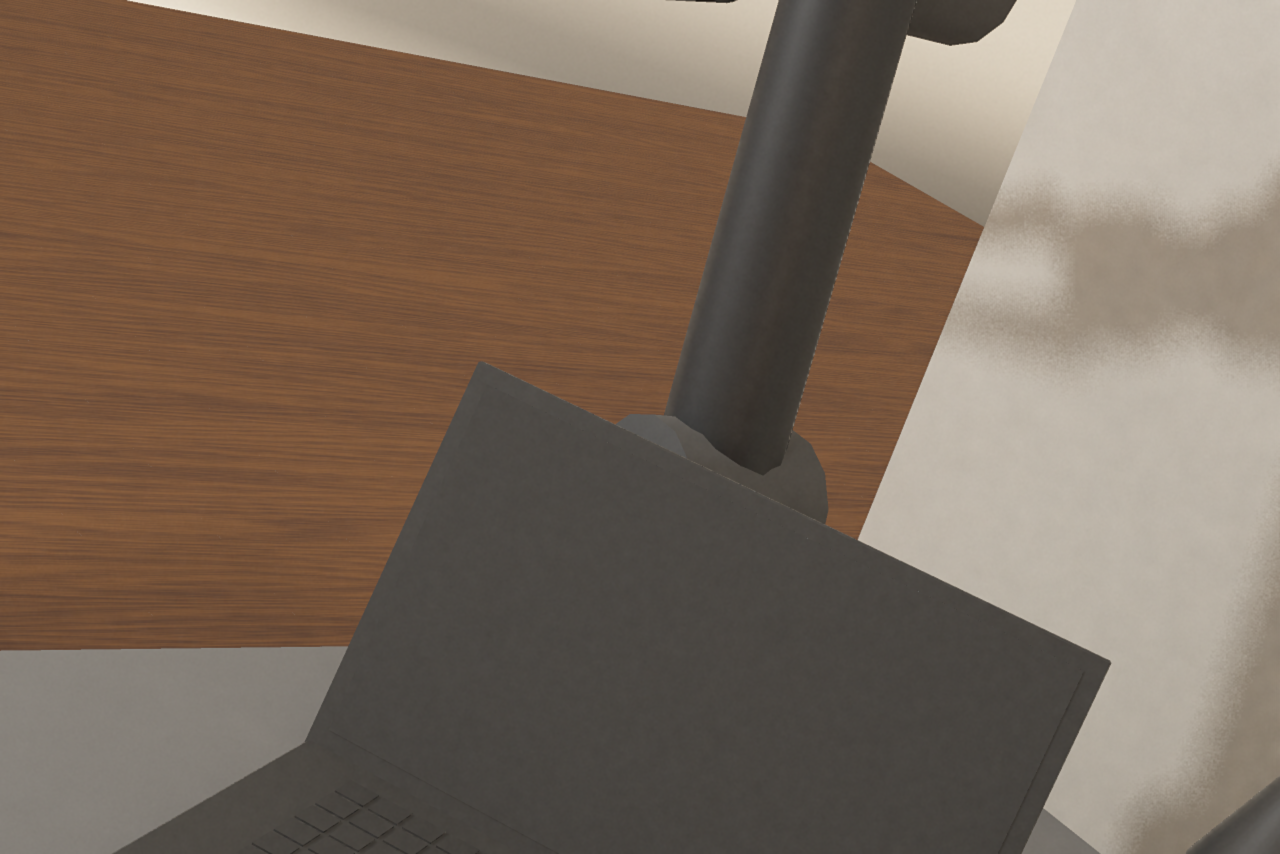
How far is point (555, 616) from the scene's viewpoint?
1161 mm

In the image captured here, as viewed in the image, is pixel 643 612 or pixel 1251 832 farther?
pixel 643 612

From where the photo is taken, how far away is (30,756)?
1.11 metres

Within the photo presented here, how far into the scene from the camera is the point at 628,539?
1.15 metres

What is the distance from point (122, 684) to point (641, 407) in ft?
9.56

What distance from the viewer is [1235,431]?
4.470 feet

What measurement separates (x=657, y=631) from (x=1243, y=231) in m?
0.45

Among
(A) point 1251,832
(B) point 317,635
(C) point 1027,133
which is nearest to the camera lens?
(A) point 1251,832

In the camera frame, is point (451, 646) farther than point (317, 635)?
No

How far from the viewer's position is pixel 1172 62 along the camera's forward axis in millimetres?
1407

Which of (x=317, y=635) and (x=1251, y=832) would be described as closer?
(x=1251, y=832)

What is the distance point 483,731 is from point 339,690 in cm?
7.7

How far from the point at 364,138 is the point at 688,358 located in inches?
160.72

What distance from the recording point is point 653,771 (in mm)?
1142

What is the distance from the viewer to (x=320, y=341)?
384.8 cm

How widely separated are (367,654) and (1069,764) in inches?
18.58

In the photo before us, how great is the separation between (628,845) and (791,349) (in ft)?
0.83

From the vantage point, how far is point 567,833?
1.15m

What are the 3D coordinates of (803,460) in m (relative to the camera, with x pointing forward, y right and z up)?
(1.224, 0.083, -0.017)

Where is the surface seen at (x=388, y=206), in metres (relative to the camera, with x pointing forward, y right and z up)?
(4.743, -0.493, 0.432)

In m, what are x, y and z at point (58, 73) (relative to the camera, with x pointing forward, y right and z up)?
(4.824, -1.160, 0.705)

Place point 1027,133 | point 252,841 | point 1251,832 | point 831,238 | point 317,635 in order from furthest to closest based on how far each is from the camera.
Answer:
point 317,635
point 1027,133
point 831,238
point 252,841
point 1251,832

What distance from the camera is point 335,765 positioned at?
46.27 inches
